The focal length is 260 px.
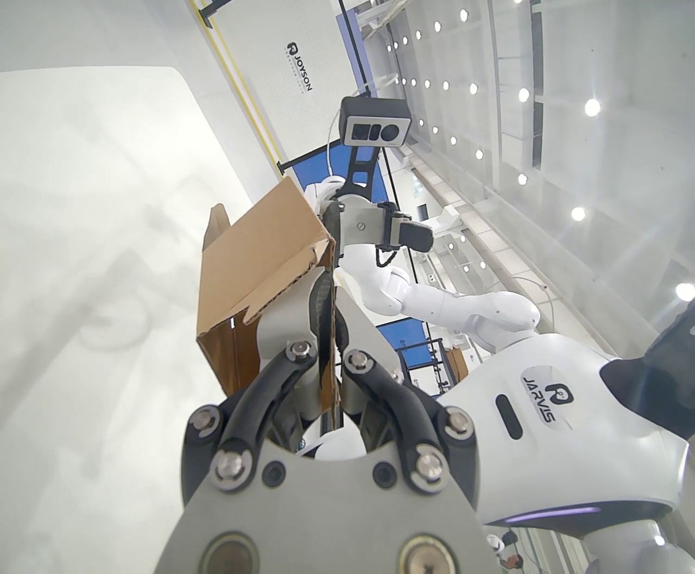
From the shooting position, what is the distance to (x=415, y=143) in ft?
22.11

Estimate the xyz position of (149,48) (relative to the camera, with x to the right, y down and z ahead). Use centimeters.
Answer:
(-103.3, -137.4, 133.2)

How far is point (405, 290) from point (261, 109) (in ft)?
9.07

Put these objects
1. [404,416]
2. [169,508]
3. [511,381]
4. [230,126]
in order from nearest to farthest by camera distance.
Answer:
[404,416] < [169,508] < [511,381] < [230,126]

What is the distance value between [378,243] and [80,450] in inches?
13.12

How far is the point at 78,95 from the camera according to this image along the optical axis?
0.890 feet

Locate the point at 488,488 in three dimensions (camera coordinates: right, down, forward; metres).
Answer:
(0.239, 0.299, 0.375)

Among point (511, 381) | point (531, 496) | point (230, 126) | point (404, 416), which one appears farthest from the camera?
point (230, 126)

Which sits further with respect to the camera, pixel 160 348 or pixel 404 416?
pixel 160 348

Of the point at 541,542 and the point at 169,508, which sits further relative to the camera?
the point at 541,542

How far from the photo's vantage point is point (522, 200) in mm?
4385

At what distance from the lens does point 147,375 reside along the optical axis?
0.917 feet

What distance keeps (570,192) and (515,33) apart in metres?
2.32

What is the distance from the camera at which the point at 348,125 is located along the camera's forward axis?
0.787 ft

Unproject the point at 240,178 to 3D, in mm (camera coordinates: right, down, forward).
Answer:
(-716, -881, 2004)

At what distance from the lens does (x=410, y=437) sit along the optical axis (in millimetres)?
65

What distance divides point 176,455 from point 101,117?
418mm

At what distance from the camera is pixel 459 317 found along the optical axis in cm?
61.2

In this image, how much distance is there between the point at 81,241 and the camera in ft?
0.81

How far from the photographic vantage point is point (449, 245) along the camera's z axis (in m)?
5.90

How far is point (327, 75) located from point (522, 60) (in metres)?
3.12

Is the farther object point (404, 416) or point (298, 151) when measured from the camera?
point (298, 151)

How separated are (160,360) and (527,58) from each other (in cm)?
521.9
